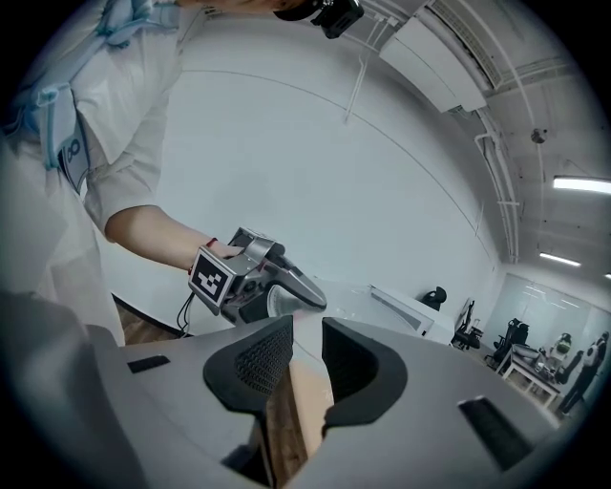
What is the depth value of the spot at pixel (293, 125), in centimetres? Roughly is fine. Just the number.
77

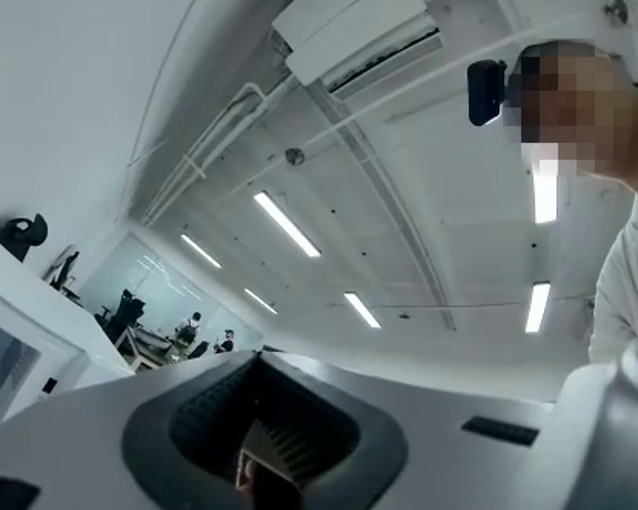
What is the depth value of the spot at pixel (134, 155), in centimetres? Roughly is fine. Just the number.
164

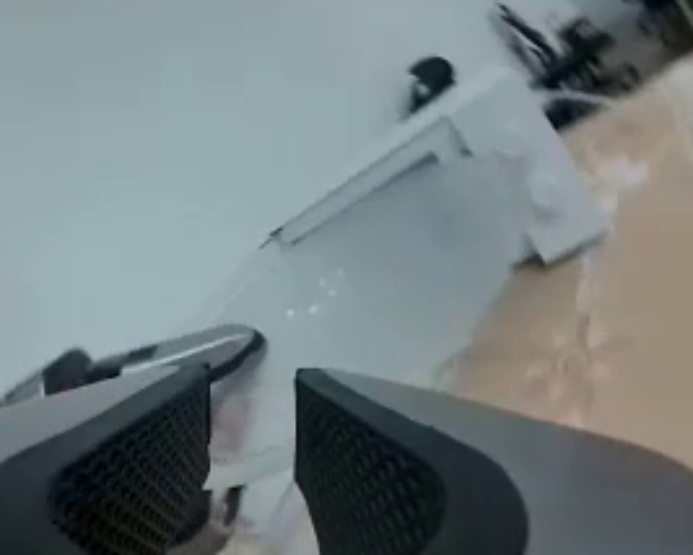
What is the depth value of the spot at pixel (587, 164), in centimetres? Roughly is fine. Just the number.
64

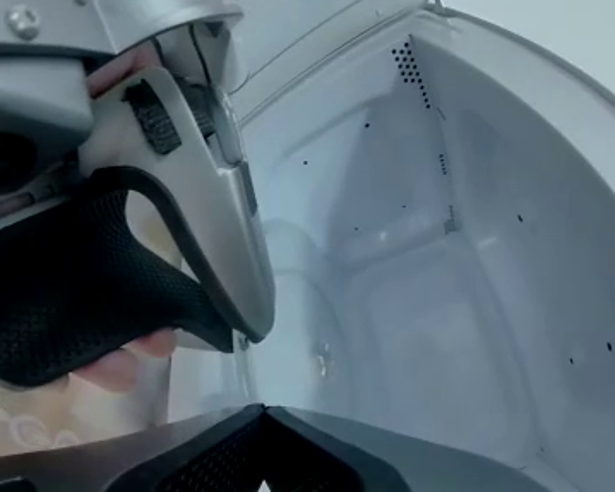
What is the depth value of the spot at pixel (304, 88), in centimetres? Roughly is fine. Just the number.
17

